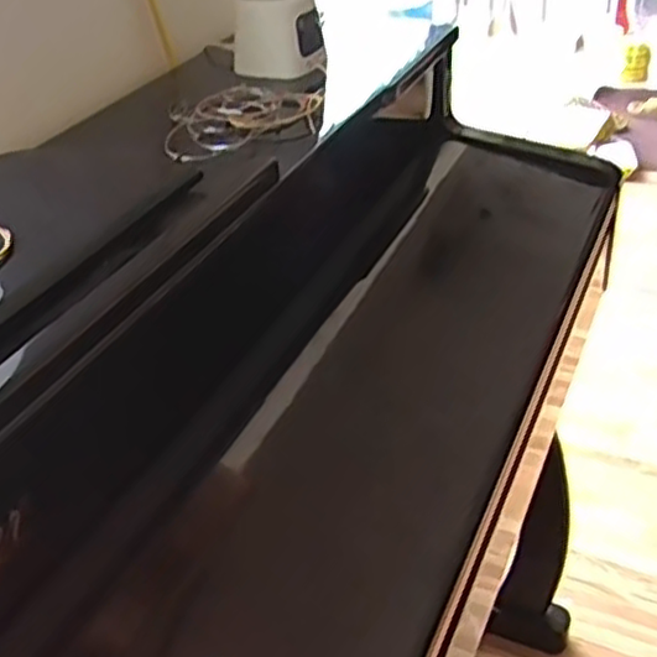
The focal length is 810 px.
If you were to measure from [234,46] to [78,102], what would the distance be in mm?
159

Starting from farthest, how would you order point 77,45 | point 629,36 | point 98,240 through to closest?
1. point 629,36
2. point 77,45
3. point 98,240

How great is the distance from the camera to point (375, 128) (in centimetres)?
90.1

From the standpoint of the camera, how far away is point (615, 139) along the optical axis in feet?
7.450

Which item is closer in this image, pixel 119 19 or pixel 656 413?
pixel 119 19

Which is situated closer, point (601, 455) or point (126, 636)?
point (126, 636)

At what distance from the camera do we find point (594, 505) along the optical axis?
1418 millimetres

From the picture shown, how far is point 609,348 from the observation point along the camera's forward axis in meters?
1.751

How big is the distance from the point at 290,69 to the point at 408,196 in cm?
25.1

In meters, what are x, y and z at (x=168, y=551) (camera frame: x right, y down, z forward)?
(-0.262, 0.364, 1.330)

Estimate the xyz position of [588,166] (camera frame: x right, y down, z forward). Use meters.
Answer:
(0.254, -0.159, 0.800)

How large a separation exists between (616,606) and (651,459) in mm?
332

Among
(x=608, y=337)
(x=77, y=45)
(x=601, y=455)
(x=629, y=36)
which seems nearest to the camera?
(x=77, y=45)

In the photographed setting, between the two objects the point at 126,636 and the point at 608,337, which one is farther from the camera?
the point at 608,337

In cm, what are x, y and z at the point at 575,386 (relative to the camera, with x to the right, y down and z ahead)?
(49.4, 11.6, 164.4)

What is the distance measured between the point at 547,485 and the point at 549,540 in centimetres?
8.2

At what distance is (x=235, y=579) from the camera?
1.402 metres

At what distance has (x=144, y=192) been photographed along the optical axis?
1.824 feet

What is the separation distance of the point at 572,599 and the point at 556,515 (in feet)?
0.574

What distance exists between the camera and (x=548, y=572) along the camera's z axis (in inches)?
47.95

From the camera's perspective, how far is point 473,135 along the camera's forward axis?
842 millimetres

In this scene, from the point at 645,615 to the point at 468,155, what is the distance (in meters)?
0.812

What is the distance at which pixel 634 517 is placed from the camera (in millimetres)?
1401
